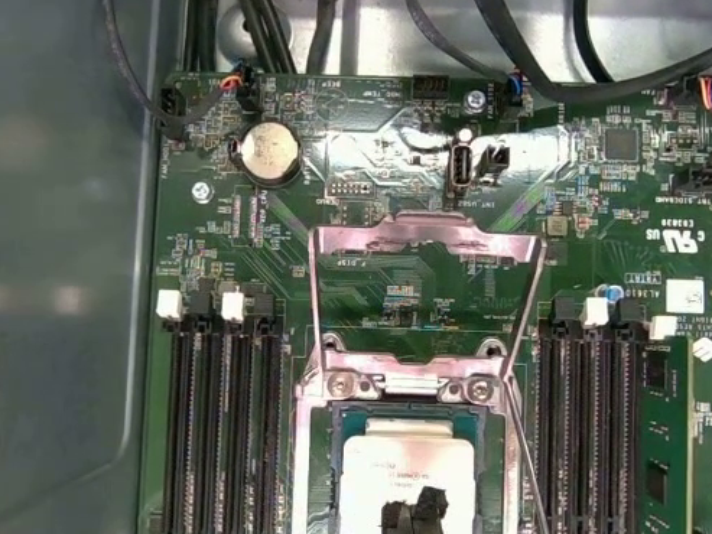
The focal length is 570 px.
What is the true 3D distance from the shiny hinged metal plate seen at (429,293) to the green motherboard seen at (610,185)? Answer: 7.4 cm
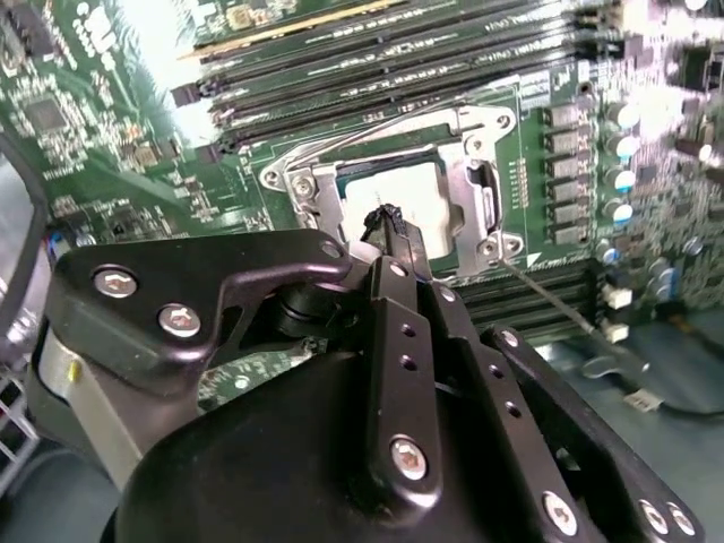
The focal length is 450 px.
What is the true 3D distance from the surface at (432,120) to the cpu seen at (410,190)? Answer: 2.8 cm
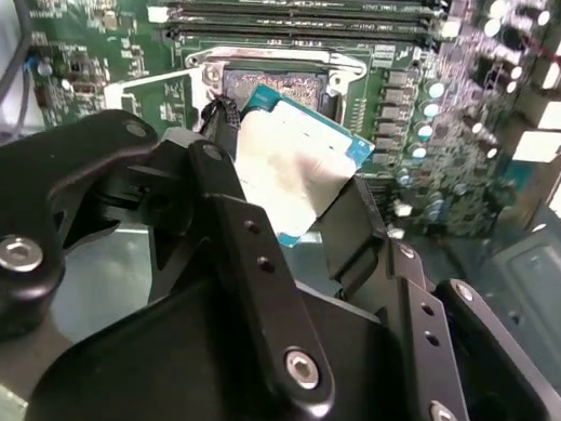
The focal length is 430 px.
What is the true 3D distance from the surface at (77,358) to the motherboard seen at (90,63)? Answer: 22.5 cm
